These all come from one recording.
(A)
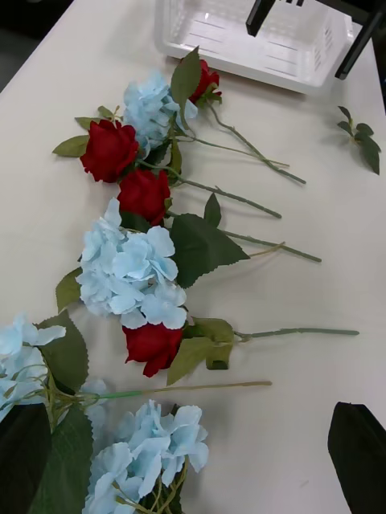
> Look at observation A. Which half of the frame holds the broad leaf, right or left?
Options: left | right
left
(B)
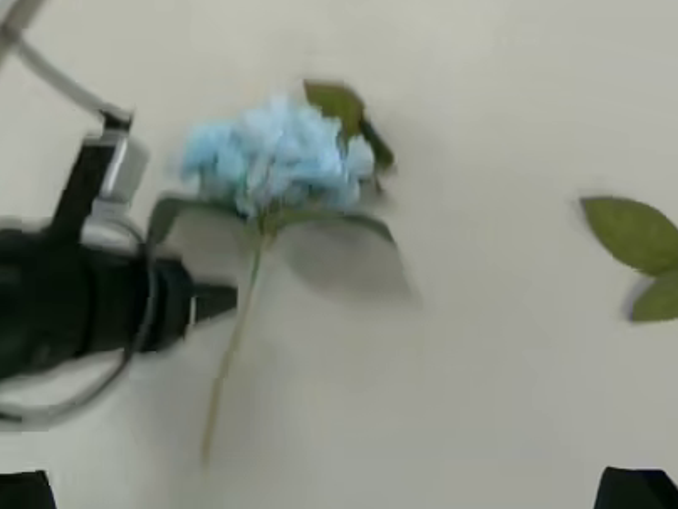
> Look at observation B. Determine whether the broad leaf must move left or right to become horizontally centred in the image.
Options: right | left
left
